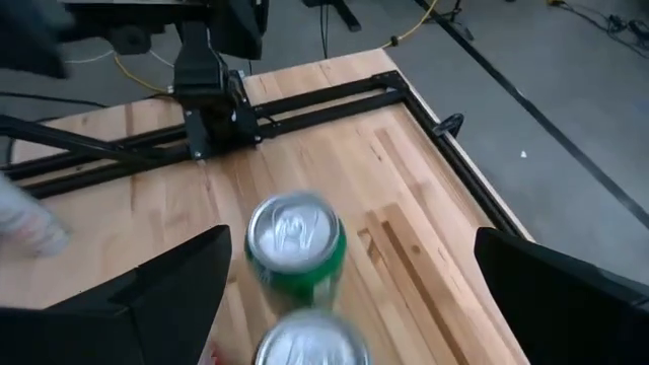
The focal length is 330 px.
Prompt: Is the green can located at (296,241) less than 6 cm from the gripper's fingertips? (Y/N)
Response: N

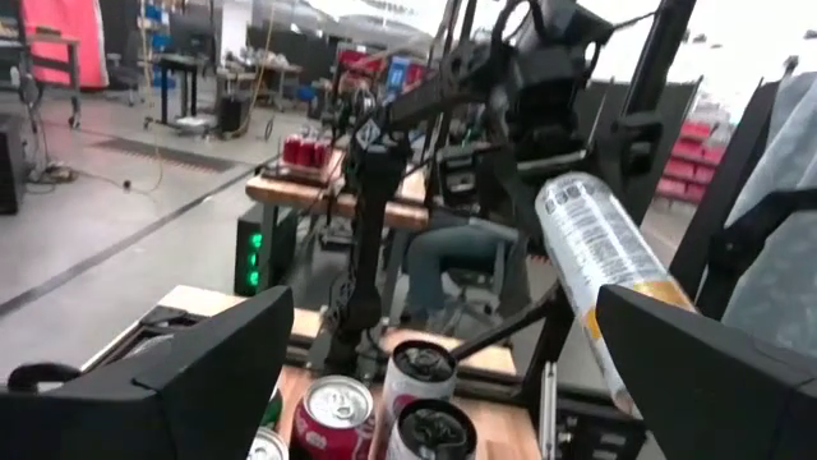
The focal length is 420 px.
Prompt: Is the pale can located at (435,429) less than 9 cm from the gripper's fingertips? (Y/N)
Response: N

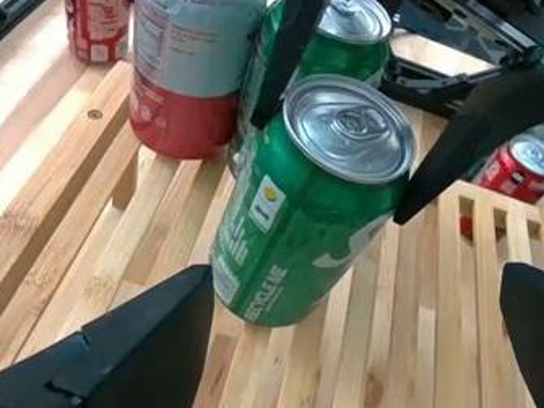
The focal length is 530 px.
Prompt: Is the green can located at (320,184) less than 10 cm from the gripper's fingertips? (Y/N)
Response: Y

